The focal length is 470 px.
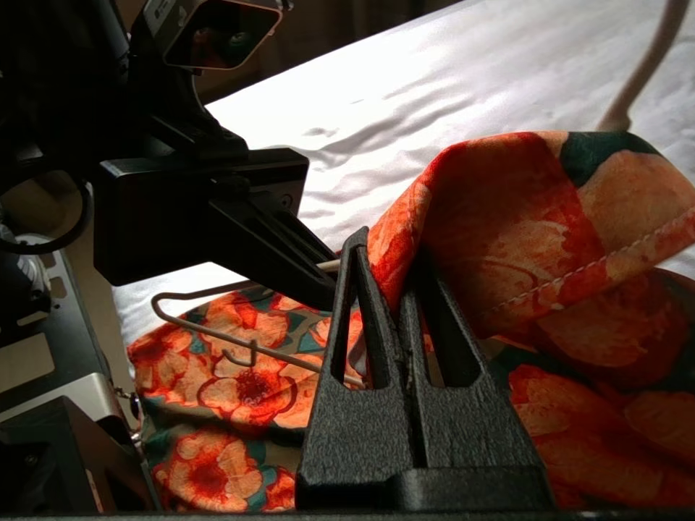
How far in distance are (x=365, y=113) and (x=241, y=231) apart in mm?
503

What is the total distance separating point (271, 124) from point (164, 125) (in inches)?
17.80

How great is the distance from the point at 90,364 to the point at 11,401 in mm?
81

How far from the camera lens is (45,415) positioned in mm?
261

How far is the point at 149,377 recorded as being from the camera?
519mm

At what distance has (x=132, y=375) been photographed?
547 mm

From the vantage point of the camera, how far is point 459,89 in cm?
67.4

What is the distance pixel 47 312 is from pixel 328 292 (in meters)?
0.498

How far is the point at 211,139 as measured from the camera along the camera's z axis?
0.768ft

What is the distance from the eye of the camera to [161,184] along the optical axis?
0.668ft

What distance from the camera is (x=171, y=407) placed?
1.618 feet

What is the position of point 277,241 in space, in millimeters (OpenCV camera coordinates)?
(-31, -9, 207)

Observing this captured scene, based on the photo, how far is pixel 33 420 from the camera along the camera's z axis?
255mm

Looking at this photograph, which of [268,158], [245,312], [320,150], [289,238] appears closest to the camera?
[289,238]

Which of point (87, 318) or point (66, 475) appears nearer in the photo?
point (66, 475)

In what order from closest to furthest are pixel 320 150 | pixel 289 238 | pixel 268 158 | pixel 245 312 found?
pixel 289 238 < pixel 268 158 < pixel 245 312 < pixel 320 150

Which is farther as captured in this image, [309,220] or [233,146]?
[309,220]

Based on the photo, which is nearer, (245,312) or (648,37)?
(245,312)

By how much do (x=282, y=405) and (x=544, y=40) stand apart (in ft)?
2.101

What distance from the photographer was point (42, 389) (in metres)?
0.495

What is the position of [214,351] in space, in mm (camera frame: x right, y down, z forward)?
(-146, 99, 513)

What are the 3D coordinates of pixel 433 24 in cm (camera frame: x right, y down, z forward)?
(13.6, -37.5, 73.9)

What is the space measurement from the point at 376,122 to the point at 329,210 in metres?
0.158
